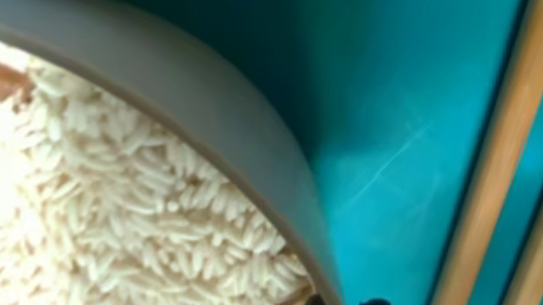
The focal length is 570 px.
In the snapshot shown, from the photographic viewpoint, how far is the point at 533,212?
11.6cm

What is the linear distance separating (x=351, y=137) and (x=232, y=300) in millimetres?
41

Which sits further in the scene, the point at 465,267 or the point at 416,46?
the point at 465,267

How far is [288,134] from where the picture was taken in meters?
0.111

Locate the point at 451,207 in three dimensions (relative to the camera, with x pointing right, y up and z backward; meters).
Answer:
(0.039, -0.012, -0.120)

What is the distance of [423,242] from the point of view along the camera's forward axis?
0.413ft

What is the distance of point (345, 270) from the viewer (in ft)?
0.432

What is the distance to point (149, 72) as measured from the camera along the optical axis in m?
0.084

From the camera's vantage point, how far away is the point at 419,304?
0.135 metres

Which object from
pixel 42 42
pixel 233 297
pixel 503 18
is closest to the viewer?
pixel 42 42

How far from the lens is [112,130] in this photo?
10.8cm

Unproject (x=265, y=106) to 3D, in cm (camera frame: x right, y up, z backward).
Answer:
(-0.1, 0.9, -10.6)

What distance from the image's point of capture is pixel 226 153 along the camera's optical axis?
78mm

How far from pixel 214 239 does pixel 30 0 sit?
5.4 centimetres

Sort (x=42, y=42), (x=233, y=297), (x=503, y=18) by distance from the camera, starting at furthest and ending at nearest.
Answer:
(x=233, y=297) → (x=503, y=18) → (x=42, y=42)

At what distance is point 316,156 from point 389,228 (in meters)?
0.024

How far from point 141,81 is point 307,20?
36 mm

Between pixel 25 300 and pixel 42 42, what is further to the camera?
pixel 25 300

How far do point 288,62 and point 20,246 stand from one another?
65 millimetres

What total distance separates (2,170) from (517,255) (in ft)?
0.350

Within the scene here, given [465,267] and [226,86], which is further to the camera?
[465,267]

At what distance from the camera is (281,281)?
4.64 inches

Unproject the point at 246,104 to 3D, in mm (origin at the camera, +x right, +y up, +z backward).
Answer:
(-4, 8, -97)
